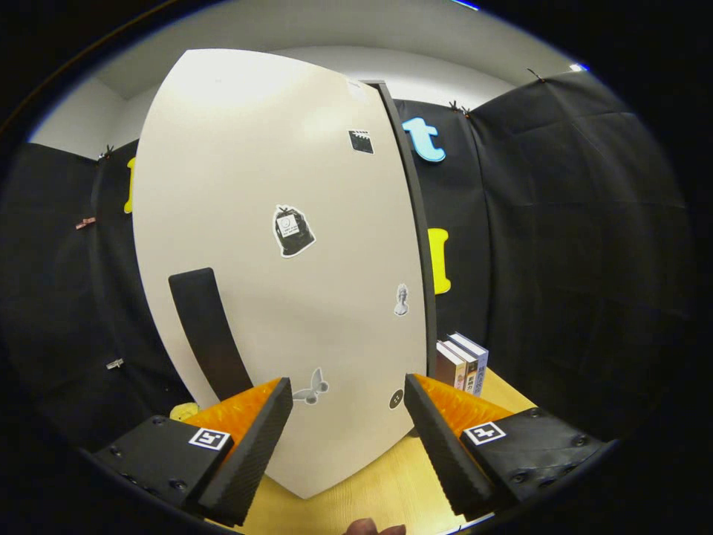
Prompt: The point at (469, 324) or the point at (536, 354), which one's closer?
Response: The point at (536, 354)

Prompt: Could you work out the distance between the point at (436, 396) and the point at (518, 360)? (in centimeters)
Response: 109.9 centimeters

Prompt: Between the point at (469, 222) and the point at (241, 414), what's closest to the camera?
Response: The point at (241, 414)

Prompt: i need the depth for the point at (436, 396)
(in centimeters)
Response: 10.9 centimeters

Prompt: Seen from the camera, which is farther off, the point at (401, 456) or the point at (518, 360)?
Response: The point at (518, 360)

